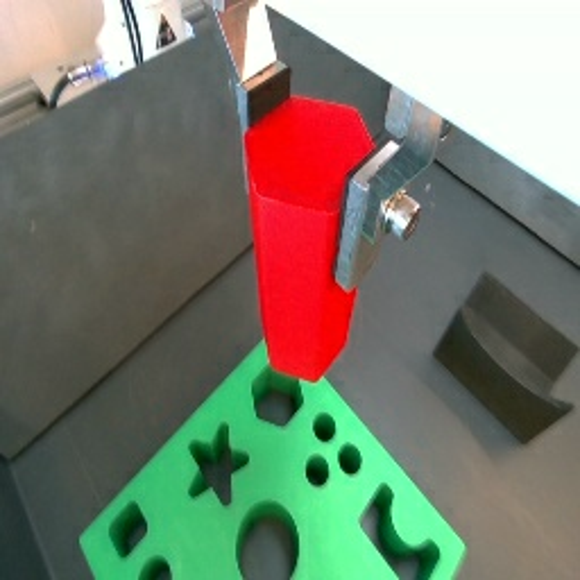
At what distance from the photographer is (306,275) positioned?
135 mm

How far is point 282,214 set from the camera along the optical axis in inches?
4.78

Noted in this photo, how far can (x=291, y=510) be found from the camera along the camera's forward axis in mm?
299

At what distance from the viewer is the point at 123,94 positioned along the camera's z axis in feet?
1.18

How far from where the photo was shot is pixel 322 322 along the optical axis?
0.15 m

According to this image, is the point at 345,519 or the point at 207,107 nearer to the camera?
the point at 345,519

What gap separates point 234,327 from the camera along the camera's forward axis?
1.428 ft

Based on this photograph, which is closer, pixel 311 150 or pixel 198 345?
pixel 311 150

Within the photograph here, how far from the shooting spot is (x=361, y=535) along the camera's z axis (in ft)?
0.96

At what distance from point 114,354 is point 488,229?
0.53 meters

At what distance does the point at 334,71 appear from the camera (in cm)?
50.6

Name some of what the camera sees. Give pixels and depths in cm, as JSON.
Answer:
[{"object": "green shape board", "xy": [193, 517], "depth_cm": 29.4}, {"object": "tall red hexagonal prism", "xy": [295, 250], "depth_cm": 12.9}]

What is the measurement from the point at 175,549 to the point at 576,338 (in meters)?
0.49

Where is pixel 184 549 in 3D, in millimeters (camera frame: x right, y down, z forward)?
(-79, 155, 283)

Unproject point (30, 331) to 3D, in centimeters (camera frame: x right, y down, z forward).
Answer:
(-24.7, 2.9, 34.4)

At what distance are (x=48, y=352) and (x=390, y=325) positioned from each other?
1.256ft

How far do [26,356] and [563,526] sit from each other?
54.0 cm

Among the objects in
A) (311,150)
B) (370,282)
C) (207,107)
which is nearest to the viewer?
(311,150)
